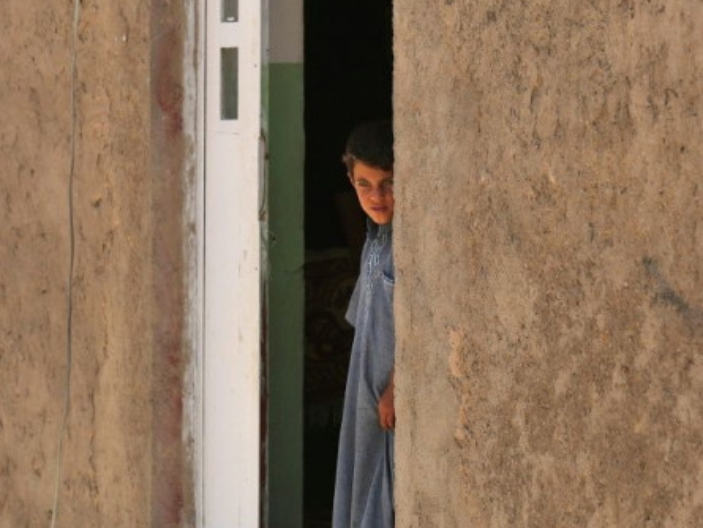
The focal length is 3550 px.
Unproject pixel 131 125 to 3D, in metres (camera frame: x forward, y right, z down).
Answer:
(10.58, -0.65, -0.41)

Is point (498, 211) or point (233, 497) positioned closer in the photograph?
point (498, 211)

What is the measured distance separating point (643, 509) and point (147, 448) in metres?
2.84

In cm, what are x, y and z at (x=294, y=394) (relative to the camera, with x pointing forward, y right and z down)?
(1066, -17, 39)

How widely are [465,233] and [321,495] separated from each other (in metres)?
5.18

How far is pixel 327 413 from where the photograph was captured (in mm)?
13635

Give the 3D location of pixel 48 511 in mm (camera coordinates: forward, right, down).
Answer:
(11190, -956, 779)

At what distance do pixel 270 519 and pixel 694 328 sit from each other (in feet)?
10.1

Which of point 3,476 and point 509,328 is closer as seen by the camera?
point 509,328

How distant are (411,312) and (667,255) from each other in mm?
1395

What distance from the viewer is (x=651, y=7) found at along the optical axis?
796 cm

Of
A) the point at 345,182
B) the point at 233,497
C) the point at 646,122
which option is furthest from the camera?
the point at 345,182

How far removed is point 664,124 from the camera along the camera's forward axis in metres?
7.91

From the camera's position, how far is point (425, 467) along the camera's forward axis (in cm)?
915

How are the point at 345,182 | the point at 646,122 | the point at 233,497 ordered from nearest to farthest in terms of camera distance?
the point at 646,122 → the point at 233,497 → the point at 345,182

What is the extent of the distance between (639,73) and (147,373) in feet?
9.56

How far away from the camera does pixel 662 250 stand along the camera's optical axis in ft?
26.0

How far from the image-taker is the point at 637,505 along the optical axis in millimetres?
8041

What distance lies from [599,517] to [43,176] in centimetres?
338

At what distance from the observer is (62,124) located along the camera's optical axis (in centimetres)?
1100

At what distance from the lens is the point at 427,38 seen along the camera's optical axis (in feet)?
29.7

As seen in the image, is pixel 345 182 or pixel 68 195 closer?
pixel 68 195

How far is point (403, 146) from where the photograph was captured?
30.2ft
